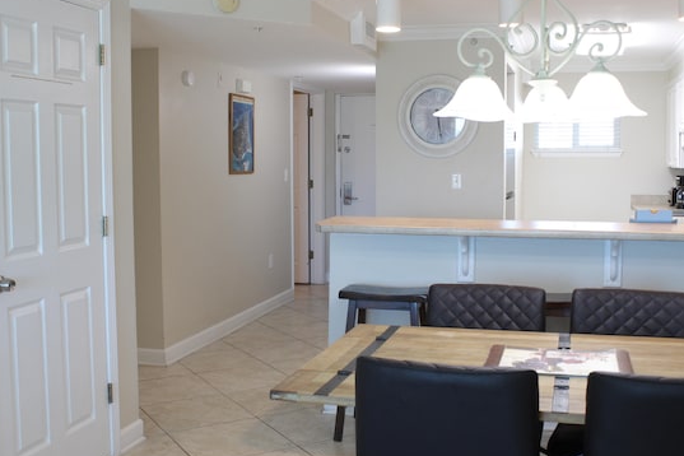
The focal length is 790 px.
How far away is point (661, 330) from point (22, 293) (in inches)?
98.7

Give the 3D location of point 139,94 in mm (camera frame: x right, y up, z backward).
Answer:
(-1308, 861, -5127)

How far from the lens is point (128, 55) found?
12.4 ft

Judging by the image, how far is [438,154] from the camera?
5.87m

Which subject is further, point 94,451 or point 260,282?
point 260,282

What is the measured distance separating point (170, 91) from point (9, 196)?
2329 mm

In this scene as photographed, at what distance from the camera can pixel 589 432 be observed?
6.48 feet

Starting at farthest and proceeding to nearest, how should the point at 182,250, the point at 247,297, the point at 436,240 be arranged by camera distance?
1. the point at 247,297
2. the point at 182,250
3. the point at 436,240

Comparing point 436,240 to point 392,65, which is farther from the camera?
point 392,65

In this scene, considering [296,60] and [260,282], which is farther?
[260,282]

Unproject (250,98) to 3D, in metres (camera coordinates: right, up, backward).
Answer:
(-0.75, 1.05, -6.43)

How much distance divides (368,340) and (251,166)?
154 inches

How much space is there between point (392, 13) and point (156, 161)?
2520mm

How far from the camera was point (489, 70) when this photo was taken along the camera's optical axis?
5784 millimetres

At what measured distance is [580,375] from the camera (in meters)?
2.35

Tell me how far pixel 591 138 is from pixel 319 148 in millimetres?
2874

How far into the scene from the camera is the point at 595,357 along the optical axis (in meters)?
2.58

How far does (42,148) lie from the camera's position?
10.5ft

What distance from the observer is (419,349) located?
107 inches

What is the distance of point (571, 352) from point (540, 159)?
19.6 ft

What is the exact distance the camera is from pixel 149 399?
15.2 feet

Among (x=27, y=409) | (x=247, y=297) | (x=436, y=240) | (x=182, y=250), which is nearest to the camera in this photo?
(x=27, y=409)

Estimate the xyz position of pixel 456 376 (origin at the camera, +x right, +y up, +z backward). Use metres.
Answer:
(0.29, -0.37, -1.97)
